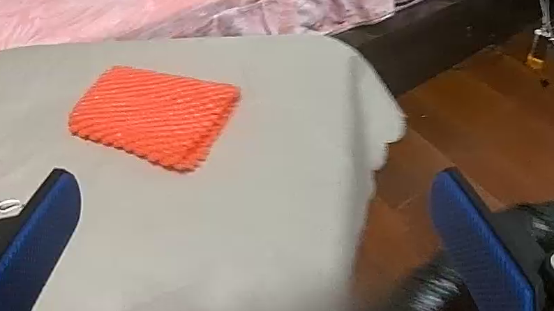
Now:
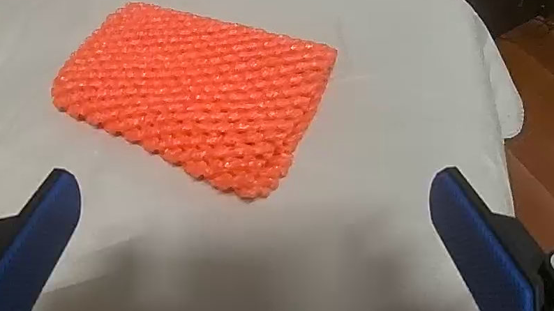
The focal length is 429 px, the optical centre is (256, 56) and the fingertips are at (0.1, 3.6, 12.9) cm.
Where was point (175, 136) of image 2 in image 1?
[142, 141]
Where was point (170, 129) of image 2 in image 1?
[139, 137]
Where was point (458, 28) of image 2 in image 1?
[334, 71]
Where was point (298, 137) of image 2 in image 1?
[213, 138]
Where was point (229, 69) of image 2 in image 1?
[173, 102]
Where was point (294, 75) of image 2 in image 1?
[210, 103]
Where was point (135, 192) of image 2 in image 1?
[119, 174]
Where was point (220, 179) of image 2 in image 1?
[165, 160]
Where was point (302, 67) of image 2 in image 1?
[215, 98]
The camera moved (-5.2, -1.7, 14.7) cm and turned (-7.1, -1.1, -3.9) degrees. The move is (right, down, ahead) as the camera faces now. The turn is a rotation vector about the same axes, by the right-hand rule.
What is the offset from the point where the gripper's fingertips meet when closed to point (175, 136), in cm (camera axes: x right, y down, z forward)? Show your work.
Match in image 1: (142, 141)
Lens distortion: small
With the camera's turn undone = (142, 141) rotated by (7.1, 1.1, 3.9) degrees = (149, 79)
Parallax in y = 79 - 136 = -57 px
Pixels from centre = 79 - 56 = 23 px
Depth = (focal length × move down - pixels from centre × move ahead) / parallax = (429 × (-1.7) - 23 × 14.7) / (-57) = (-729.3 - 338.1) / (-57) = -1067.4 / (-57) = 18.7 cm
Right of the camera = (x - centre x) × depth / focal length = (175 - 256) × 18.7 / 429 = -3.5 cm
Down from the camera = (y - centre y) × depth / focal length = (136 - 56) × 18.7 / 429 = 3.5 cm
Offset = (right, down, depth) - fingertips = (-3.5, 3.5, 18.7) - (0.1, 3.6, 12.9) = (-3.6, -0.1, 5.8) cm
Between the fingers? no
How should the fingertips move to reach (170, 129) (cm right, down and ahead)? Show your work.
Match in image 1: (139, 137)
Lens distortion: small
With the camera's turn undone = (139, 137) rotated by (7.1, 1.1, 3.9) degrees = (146, 75)
Parallax in y = 75 - 129 = -54 px
Pixels from centre = 75 - 56 = 19 px
Depth = (focal length × move down - pixels from centre × move ahead) / parallax = (429 × (-1.7) - 19 × 14.7) / (-54) = (-729.3 - 279.3) / (-54) = -1008.6 / (-54) = 18.7 cm
Right of the camera = (x - centre x) × depth / focal length = (170 - 256) × 18.7 / 429 = -3.7 cm
Down from the camera = (y - centre y) × depth / focal length = (129 - 56) × 18.7 / 429 = 3.2 cm
Offset = (right, down, depth) - fingertips = (-3.7, 3.2, 18.7) - (0.1, 3.6, 12.9) = (-3.8, -0.4, 5.8) cm
Between the fingers? no
